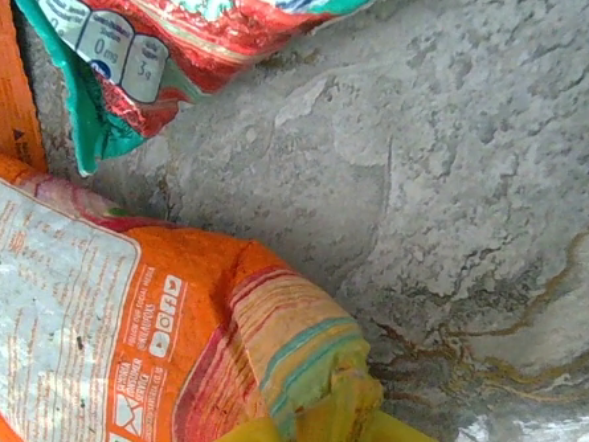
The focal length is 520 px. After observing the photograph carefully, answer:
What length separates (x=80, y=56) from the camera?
0.325 ft

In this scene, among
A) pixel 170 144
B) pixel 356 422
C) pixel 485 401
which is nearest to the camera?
pixel 356 422

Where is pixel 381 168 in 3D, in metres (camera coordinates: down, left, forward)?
(-0.010, -0.017, 0.101)

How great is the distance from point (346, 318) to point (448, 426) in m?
0.039

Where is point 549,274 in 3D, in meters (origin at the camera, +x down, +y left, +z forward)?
(0.010, -0.045, 0.090)

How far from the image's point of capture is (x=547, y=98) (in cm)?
8.4

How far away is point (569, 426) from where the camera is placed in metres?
0.094

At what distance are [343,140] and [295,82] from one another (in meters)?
0.015

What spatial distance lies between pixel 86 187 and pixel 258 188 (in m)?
0.058

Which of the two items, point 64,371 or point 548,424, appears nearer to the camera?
point 548,424

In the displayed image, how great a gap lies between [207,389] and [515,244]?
0.064 meters

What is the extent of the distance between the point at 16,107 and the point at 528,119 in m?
0.129

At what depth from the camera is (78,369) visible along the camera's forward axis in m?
0.114

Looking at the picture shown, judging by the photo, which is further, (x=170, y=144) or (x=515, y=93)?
(x=170, y=144)

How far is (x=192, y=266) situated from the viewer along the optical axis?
105mm

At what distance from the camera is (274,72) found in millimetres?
108

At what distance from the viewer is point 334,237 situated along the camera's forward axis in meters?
0.110

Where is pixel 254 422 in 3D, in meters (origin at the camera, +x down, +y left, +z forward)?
(0.034, 0.007, 0.086)

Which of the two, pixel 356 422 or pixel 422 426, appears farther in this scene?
pixel 422 426

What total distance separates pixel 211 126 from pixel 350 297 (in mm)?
49

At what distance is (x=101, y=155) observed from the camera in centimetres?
10.2

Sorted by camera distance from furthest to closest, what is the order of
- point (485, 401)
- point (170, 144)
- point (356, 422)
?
point (170, 144), point (485, 401), point (356, 422)

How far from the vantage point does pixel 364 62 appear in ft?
0.320
